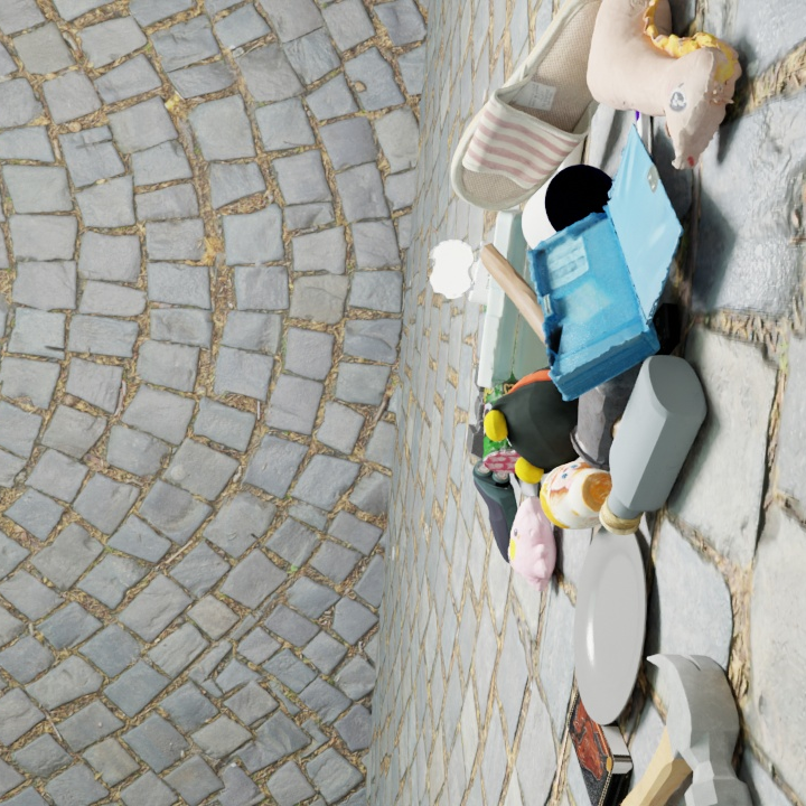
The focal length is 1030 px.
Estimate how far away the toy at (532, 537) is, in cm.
114.9
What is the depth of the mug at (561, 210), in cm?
102.6
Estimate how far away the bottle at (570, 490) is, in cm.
94.4
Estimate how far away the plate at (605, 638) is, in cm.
90.6
